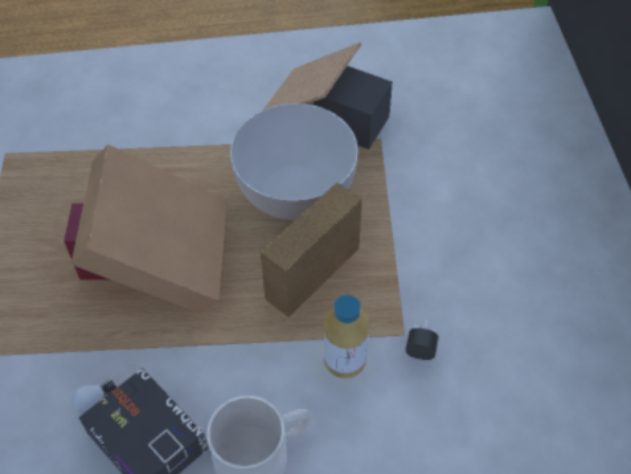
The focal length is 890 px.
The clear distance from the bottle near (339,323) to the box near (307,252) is 65 millimetres.
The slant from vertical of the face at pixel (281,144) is 33°.
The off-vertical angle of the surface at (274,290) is 0°.
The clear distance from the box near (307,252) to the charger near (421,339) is 130 millimetres.
